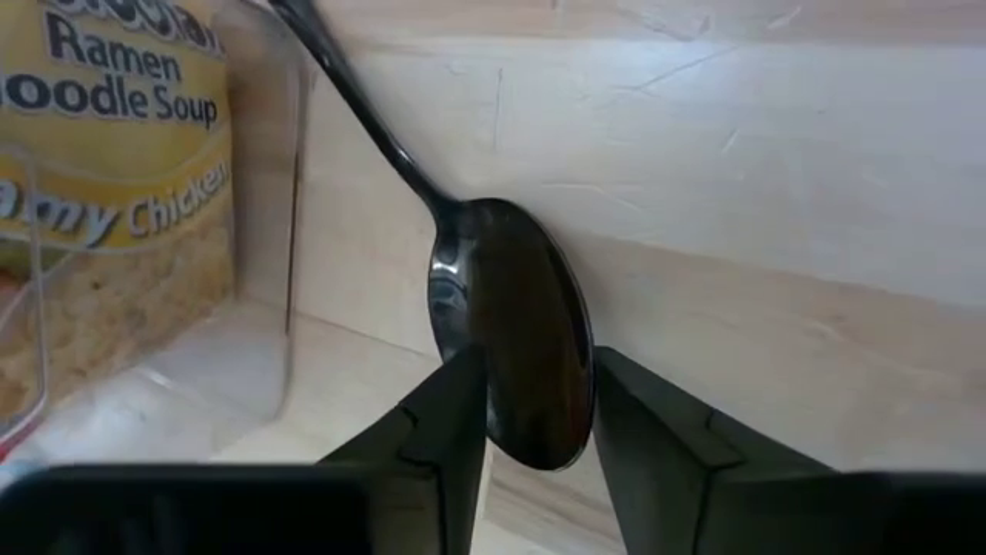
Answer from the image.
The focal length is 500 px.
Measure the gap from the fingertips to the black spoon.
0.017 metres
